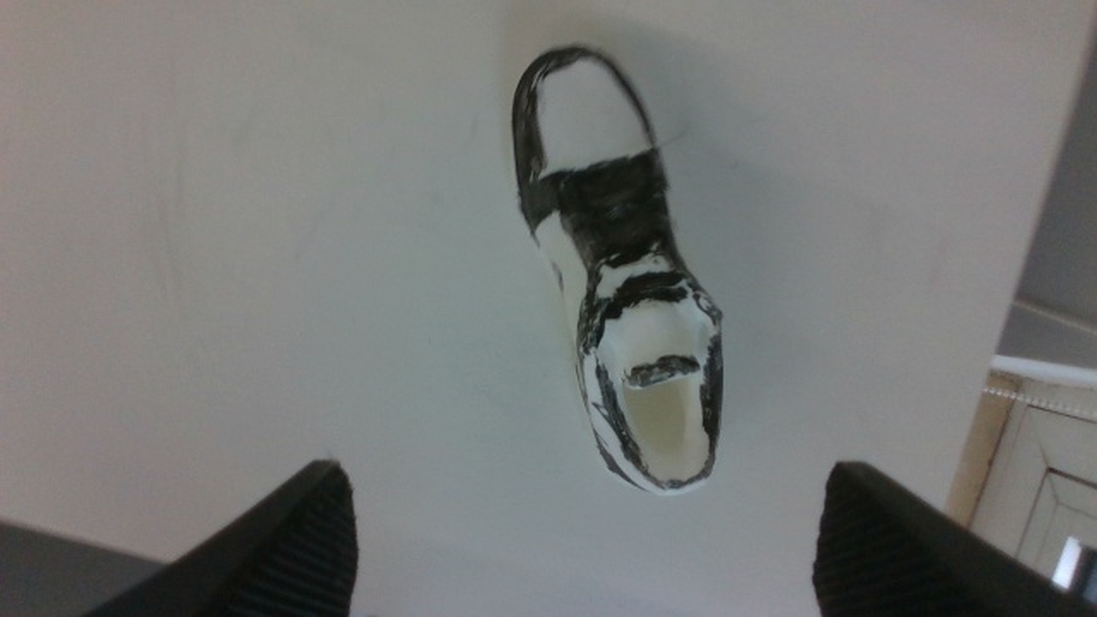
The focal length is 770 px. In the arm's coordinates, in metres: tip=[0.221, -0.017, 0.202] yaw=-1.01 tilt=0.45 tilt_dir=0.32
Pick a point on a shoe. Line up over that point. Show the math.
Shoe: at (641, 309)
Spot straight below the gripper: (509, 431)
Error right in the image ≈ 0.038 m
Error up in the image ≈ 0.043 m
Image right, in the arm's axes = (cos(yaw), sin(yaw)) = (cos(-1.01), sin(-1.01)) = (0.532, -0.847)
Image up, in the arm's axes = (-sin(yaw), cos(yaw)) = (0.847, 0.532)
Move = error right × image right + error up × image up = 0.038 × (0.532, -0.847) + 0.043 × (0.847, 0.532) = (0.057, -0.009) m
New position = tip + move = (0.221, -0.017) + (0.057, -0.009) = (0.278, -0.026) m
Distance to move = √(0.057² + (-0.009)²) = 0.058 m
Lined up before moving (within 0.02 m)? 0.058 ≥ 0.02, so no
